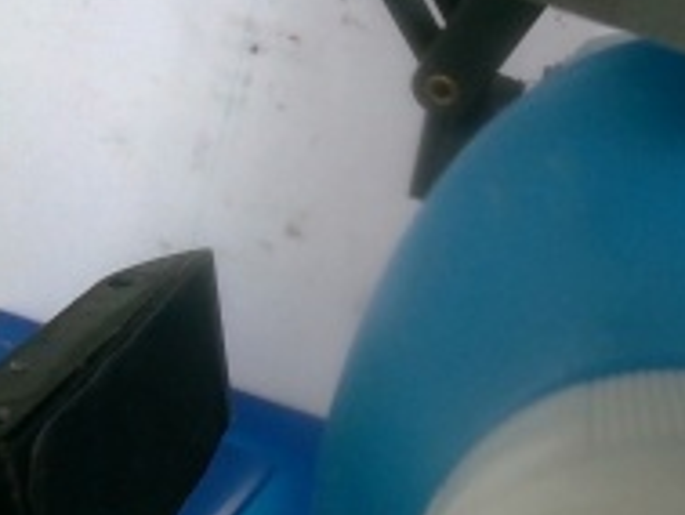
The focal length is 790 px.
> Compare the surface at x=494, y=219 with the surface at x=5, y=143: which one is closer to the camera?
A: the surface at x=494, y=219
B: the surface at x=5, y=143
A
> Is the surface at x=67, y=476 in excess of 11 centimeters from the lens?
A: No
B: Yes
A
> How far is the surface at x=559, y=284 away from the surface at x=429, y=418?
1.7 centimeters
